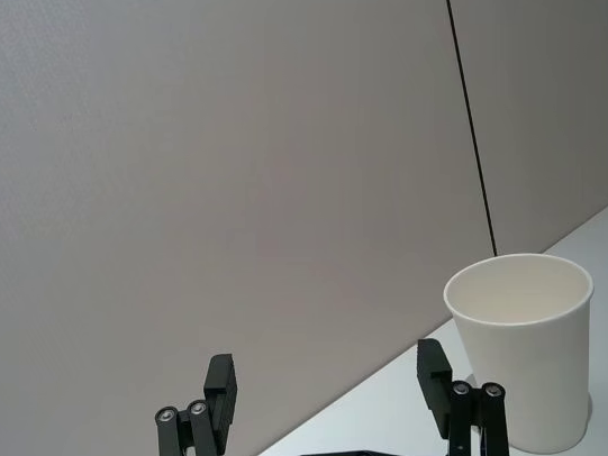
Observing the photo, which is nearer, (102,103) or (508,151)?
(102,103)

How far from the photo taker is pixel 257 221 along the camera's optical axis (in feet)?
1.157

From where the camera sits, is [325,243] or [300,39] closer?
[300,39]

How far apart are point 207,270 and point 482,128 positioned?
32.0cm

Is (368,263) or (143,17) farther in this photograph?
(368,263)

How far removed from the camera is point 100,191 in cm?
29.3

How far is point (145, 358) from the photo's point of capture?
1.066 feet

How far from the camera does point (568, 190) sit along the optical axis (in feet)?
1.806

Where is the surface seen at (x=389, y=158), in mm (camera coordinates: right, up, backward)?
(79, 64, -407)

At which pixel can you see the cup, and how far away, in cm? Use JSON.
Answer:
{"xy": [520, 345], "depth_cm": 26.5}

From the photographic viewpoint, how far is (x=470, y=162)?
459mm

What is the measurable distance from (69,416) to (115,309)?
3.06 inches

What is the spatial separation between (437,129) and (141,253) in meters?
0.296

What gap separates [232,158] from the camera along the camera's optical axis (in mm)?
334

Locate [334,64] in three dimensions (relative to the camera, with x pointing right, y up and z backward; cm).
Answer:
(2.5, 13.7, -36.5)

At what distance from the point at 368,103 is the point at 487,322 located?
8.40 inches

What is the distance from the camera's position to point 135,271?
0.312 metres

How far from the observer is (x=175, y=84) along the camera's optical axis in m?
0.306
